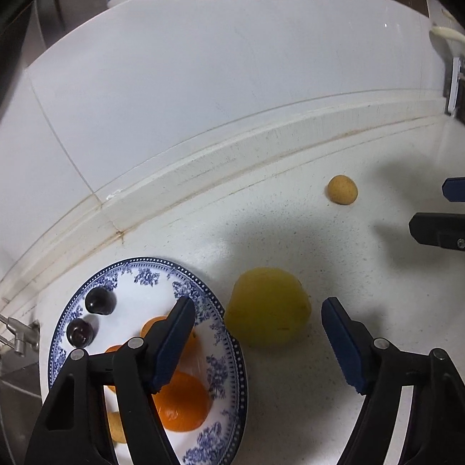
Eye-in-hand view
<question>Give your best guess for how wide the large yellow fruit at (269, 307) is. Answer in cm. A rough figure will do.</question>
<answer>4</answer>
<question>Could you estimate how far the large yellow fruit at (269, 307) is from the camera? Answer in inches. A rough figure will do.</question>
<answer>4</answer>
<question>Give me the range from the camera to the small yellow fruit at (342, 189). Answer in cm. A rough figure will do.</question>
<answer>18</answer>
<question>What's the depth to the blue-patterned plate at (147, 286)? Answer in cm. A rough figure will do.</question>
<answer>17</answer>
